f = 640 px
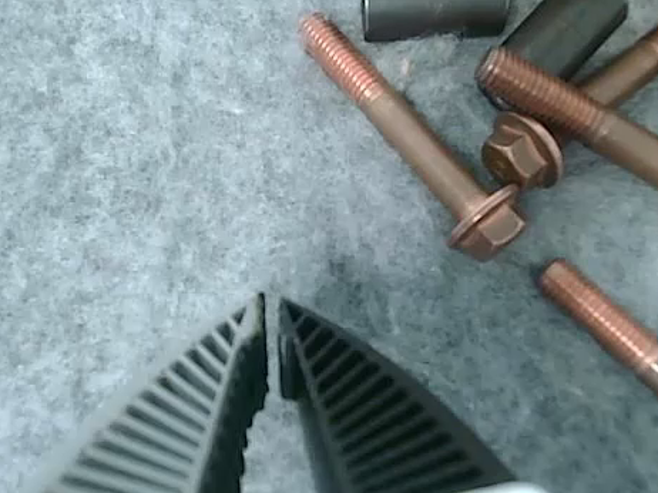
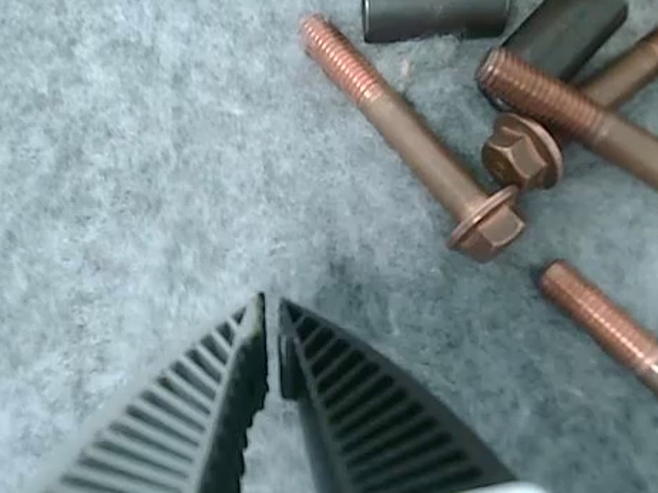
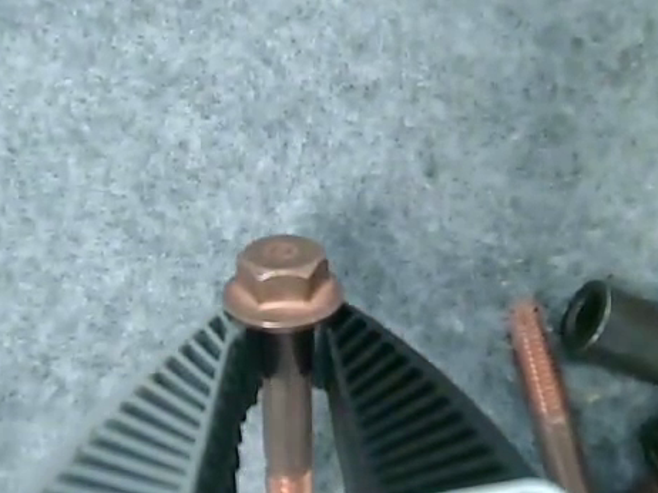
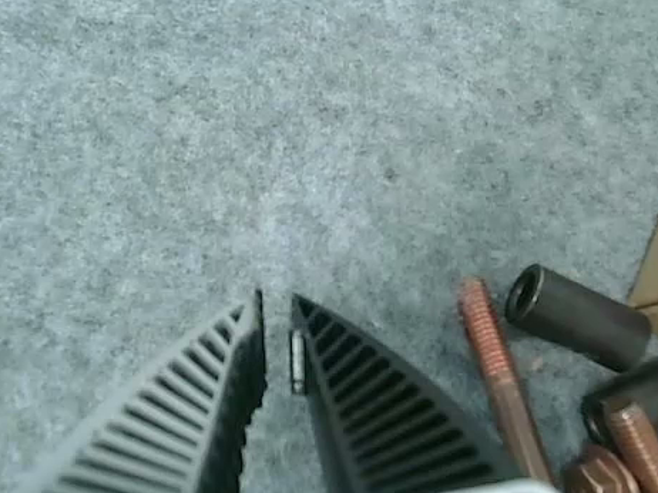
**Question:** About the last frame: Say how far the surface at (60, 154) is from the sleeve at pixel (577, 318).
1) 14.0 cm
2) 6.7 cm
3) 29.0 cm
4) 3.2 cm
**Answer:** 1

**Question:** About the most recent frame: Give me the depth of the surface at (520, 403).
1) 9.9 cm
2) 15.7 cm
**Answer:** 2

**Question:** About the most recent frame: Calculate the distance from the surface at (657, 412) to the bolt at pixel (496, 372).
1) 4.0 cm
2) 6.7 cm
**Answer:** 1

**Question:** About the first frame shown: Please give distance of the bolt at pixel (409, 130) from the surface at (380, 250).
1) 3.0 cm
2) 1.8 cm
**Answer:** 1

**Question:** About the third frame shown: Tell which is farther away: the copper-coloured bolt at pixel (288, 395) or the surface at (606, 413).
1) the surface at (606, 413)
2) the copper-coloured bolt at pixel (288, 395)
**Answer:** 1

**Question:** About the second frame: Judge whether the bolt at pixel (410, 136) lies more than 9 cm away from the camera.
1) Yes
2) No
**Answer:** 1

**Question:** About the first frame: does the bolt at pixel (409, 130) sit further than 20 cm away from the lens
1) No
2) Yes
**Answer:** 1

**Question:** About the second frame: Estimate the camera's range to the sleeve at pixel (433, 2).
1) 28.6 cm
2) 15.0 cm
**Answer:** 2

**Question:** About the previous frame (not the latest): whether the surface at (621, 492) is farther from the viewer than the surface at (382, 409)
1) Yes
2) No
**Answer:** 1

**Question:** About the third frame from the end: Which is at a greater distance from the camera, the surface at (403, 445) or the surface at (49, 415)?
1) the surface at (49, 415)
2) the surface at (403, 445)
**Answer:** 1

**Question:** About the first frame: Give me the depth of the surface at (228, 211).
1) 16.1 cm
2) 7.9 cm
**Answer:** 1

